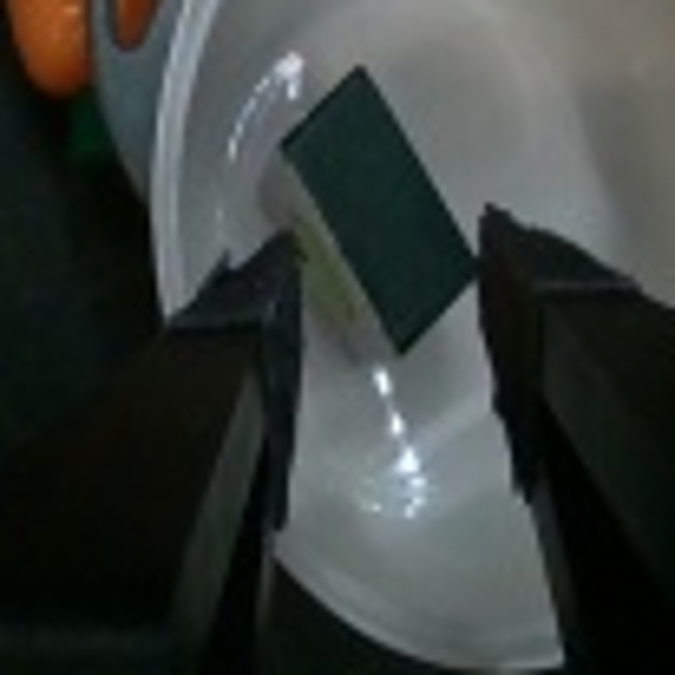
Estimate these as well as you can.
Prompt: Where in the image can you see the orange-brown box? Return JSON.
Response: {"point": null}

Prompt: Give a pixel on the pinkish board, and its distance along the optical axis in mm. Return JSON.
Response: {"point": null, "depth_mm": null}

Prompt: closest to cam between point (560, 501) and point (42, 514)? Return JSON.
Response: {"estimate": "point (42, 514)"}

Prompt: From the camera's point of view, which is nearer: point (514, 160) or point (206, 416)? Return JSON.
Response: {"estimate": "point (206, 416)"}

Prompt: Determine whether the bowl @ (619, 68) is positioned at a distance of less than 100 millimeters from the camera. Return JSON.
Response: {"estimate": false}

